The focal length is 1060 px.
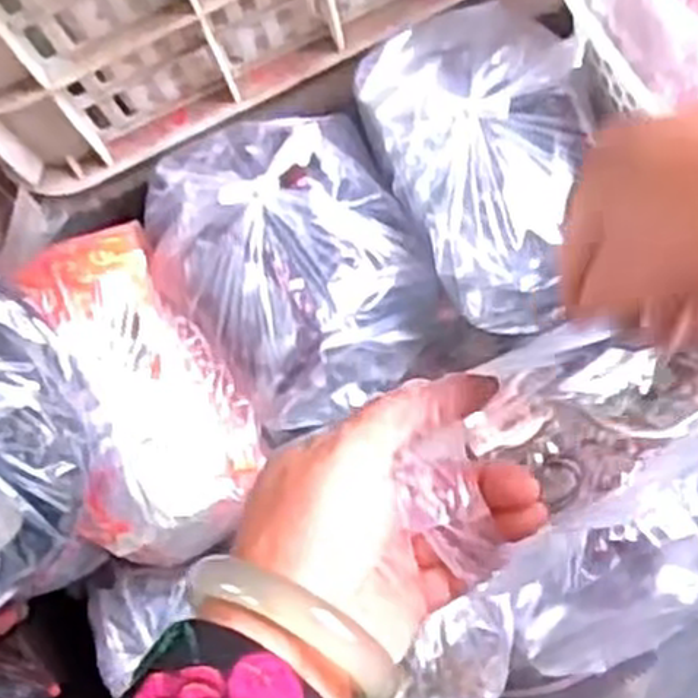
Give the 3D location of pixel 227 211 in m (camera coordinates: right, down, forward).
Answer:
(-0.065, -0.071, 0.598)

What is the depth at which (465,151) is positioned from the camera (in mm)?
573

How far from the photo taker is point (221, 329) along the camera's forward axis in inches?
23.48

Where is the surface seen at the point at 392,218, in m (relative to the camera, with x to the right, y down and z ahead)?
(0.025, -0.070, 0.614)

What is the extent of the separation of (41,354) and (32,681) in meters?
0.24

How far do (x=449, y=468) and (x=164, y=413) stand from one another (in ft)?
0.82

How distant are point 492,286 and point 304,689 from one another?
0.32 metres

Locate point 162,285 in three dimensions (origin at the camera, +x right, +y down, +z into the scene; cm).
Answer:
(-10.2, -3.2, 60.9)

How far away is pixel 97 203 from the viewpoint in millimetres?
669

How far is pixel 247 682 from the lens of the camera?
29.3cm

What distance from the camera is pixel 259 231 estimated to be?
58.4 centimetres

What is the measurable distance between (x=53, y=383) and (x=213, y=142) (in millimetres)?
160

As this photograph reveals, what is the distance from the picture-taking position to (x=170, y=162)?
2.096 feet

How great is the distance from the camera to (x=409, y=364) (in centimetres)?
63.9

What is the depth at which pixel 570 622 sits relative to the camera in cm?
59.0

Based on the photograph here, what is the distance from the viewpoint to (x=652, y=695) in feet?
2.33

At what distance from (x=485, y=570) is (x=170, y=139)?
36.5 cm
